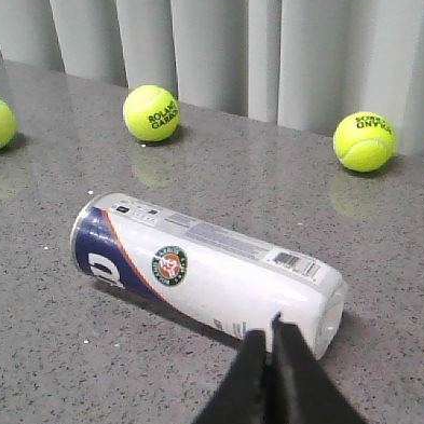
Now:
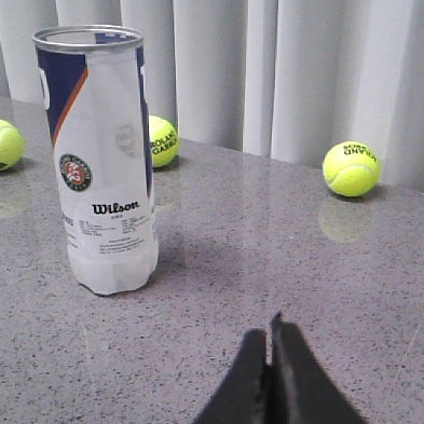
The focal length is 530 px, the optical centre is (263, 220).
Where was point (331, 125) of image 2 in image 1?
[342, 92]
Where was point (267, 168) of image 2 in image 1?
[274, 139]
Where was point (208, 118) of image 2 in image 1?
[210, 82]
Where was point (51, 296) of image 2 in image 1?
[51, 302]
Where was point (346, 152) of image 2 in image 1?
[359, 125]
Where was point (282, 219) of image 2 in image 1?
[290, 201]
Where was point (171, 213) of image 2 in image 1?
[173, 197]
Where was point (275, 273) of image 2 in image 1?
hidden
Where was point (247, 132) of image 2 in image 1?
[252, 97]
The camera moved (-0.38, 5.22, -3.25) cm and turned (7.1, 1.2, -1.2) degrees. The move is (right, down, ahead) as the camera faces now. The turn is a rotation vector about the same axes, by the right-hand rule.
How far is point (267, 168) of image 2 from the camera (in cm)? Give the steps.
Match in image 1: (274, 139)
Lens distortion: small
Without the rotation = (274, 139) rotated by (-7.1, -1.2, 1.2) degrees = (264, 205)
Parallax in y = 205 - 168 = 37 px
Pixels from centre = 205 - 220 = -15 px
Depth = (focal length * move down - pixels from centre * move ahead) / parallax = (530 * 5.22 - (-15) * (-3.25)) / 37 = (2766.6 - 48.75) / 37 = 2717.85 / 37 = 73.5 cm
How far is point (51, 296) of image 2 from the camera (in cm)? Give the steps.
Match in image 1: (51, 302)
Lens distortion: small
Without the rotation = (51, 302) rotated by (-7.1, -1.2, 1.2) degrees = (30, 367)
Parallax in y = 367 - 296 = 71 px
Pixels from centre = 367 - 220 = 147 px
Depth = (focal length * move down - pixels from centre * move ahead) / parallax = (530 * 5.22 - 147 * (-3.25)) / 71 = (2766.6 - (-477.75)) / 71 = 3244.35 / 71 = 45.7 cm
